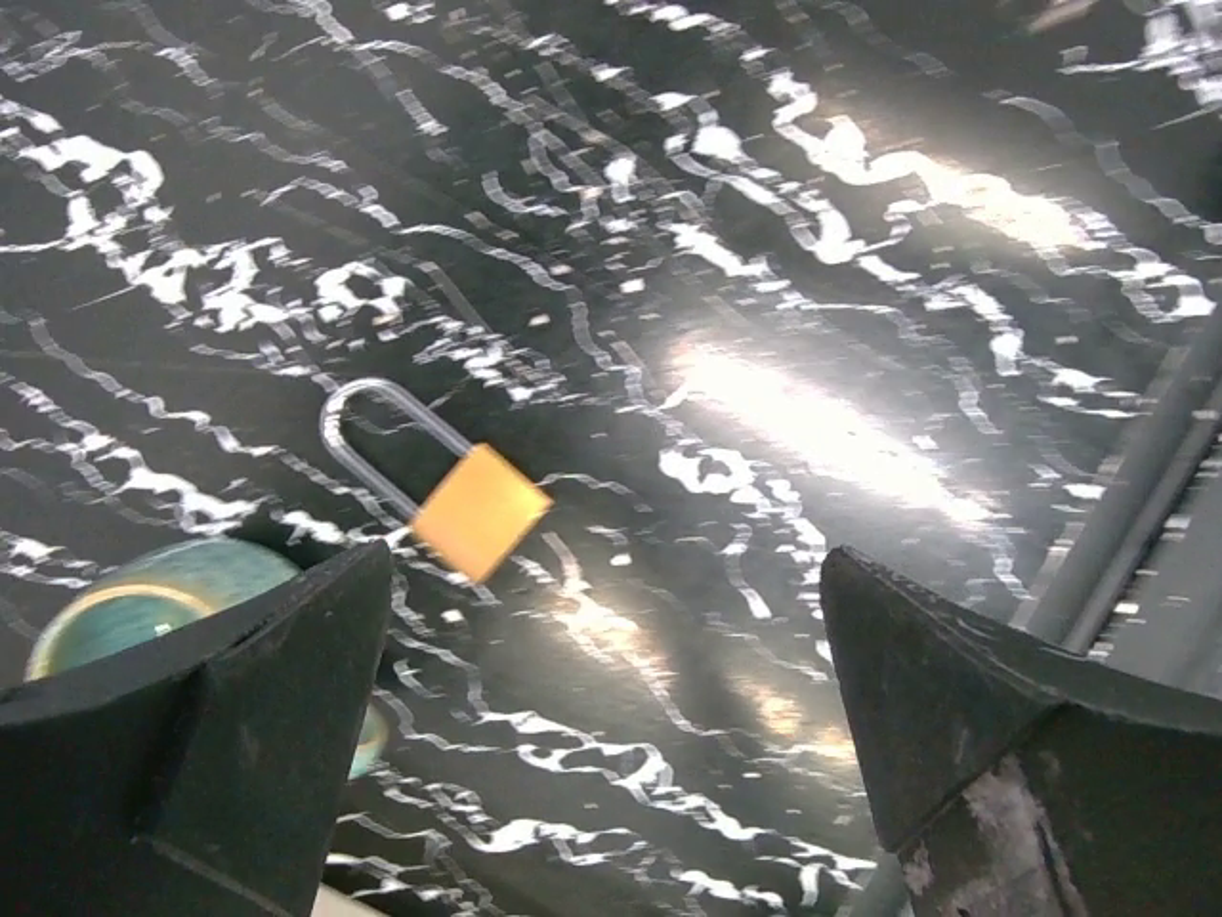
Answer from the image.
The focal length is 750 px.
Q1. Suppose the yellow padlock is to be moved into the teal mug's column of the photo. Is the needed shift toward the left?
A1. yes

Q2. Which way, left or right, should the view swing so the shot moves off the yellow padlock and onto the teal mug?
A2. left

